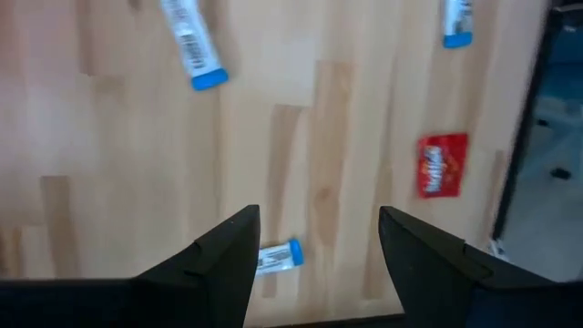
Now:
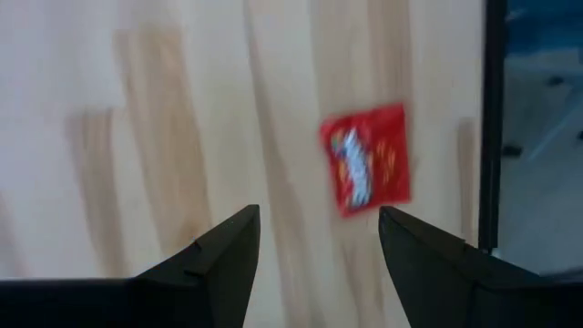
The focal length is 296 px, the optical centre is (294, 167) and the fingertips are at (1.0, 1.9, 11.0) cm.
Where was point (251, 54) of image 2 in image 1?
[391, 85]
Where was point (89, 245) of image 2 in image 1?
[265, 188]
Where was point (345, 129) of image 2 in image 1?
[433, 144]
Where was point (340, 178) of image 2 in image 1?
[422, 173]
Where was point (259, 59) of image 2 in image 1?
[394, 89]
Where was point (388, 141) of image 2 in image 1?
[454, 156]
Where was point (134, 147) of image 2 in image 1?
[308, 133]
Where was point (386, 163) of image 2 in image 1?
[451, 170]
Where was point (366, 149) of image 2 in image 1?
[442, 159]
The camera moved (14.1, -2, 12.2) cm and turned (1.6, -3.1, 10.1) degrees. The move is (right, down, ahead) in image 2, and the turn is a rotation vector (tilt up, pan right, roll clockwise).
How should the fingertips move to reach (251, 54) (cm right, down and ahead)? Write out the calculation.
Same point in image 1: (391, 85)
Lens distortion: small
With the camera's turn undone = (391, 85) rotated by (-1.6, 3.1, -10.1) degrees = (393, 75)
Shift in x = 393 - 251 = 142 px
Pixels from centre = 393 - 294 = 99 px
Depth = (focal length × move right - pixels from centre × move ahead) / shift = (296 × 14.1 - 99 × 12.2) / 142 = (4173.6 - 1207.8) / 142 = 2965.8 / 142 = 20.9 cm
Right of the camera = (x - centre x) × depth / focal length = (251 - 294) × 20.9 / 296 = -3.0 cm
Down from the camera = (y - centre y) × depth / focal length = (54 - 167) × 20.9 / 296 = -8.0 cm
Offset = (right, down, depth) - fingertips = (-3.0, -8.0, 20.9) - (1.0, 1.9, 11.0) = (-4.0, -9.9, 9.9) cm
Between the fingers? no
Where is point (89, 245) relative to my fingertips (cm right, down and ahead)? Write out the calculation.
Same point in image 1: (265, 188)
Lens distortion: small
With the camera's turn undone = (265, 188) rotated by (-1.6, 3.1, -10.1) degrees = (286, 200)
Shift in x = 286 - 89 = 197 px
Pixels from centre = 286 - 294 = -8 px
Depth = (focal length × move right - pixels from centre × move ahead) / shift = (296 × 14.1 - (-8) × 12.2) / 197 = (4173.6 - (-97.6)) / 197 = 4271.2 / 197 = 21.7 cm
Right of the camera ≈ -15.2 cm
Down from the camera ≈ 5.8 cm
Offset = (right, down, depth) - fingertips = (-15.2, 5.8, 21.7) - (1.0, 1.9, 11.0) = (-16.2, 3.9, 10.7) cm
Between the fingers? no
